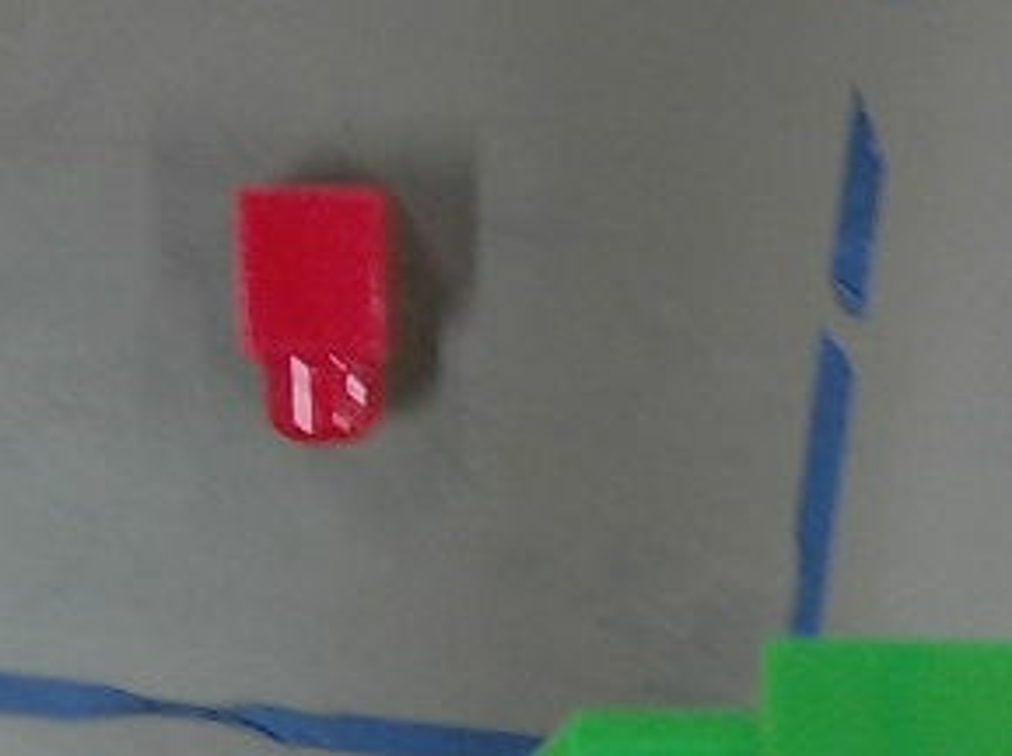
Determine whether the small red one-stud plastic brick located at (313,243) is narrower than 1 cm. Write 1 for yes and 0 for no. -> 0
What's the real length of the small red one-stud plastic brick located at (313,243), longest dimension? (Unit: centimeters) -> ~5.8 cm
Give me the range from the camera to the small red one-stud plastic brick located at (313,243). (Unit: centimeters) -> ~35.4 cm
